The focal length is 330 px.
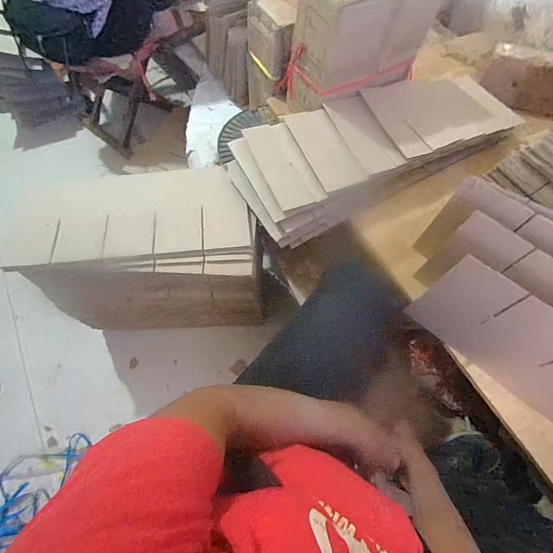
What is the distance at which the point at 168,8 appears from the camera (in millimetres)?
1061

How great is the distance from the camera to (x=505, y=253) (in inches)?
19.39

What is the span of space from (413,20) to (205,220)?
1.922ft

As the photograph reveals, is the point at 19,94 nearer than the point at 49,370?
No

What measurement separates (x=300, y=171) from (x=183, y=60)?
2.676 feet

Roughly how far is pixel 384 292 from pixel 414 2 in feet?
1.82

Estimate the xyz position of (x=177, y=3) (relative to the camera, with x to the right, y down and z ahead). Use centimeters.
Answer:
(-32.7, -90.2, 107.9)

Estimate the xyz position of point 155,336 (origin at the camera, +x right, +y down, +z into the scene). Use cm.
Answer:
(-35.2, 17.5, 95.2)

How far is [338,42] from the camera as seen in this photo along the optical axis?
0.62m

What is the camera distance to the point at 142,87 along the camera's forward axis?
3.679 ft

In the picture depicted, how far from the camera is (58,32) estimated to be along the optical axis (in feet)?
2.96

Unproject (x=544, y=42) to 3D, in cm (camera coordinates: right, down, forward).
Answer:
(77.9, -67.8, 94.8)

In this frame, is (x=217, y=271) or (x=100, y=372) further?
(x=100, y=372)

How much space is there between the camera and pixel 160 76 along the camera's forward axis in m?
1.43

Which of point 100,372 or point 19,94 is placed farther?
point 19,94

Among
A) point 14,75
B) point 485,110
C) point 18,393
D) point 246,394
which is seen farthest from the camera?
point 14,75

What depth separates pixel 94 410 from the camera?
93.3 cm

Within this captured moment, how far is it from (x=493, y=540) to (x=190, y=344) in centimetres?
74.1

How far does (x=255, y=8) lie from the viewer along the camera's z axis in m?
0.75

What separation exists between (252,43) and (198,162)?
0.33 metres

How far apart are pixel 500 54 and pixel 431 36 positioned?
0.862 ft

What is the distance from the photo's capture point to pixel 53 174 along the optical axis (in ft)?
4.53

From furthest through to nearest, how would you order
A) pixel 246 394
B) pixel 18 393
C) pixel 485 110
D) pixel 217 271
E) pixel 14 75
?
pixel 14 75 > pixel 18 393 > pixel 485 110 > pixel 217 271 > pixel 246 394
